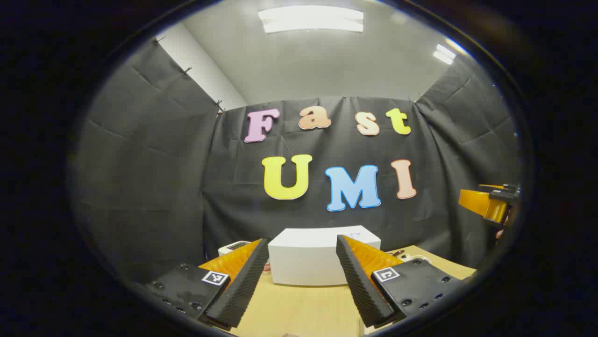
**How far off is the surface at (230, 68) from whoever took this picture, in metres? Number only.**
1.830

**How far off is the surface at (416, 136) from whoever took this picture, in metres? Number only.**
0.992

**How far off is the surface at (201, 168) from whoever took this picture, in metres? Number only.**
1.028

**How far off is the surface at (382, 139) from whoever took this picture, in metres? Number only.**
1.026

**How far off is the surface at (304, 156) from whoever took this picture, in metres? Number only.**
1.049

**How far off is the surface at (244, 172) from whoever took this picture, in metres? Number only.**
1.060

